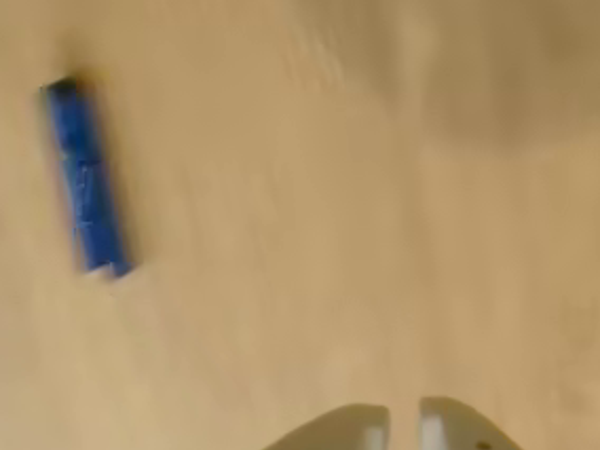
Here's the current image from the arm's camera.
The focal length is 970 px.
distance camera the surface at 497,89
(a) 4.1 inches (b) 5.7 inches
b
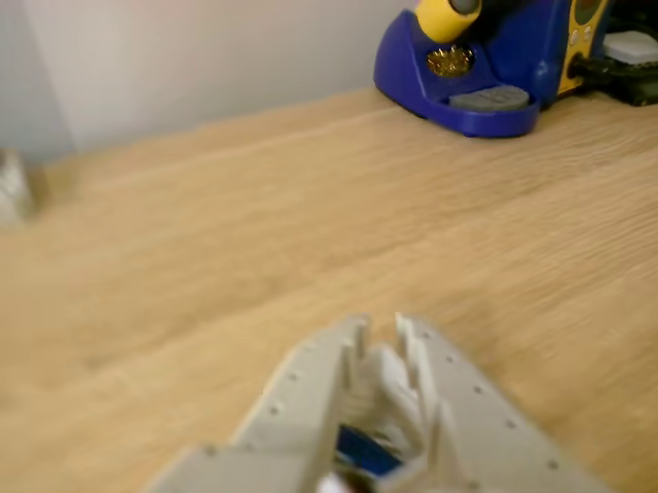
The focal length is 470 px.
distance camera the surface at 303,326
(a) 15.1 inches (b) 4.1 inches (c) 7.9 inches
c
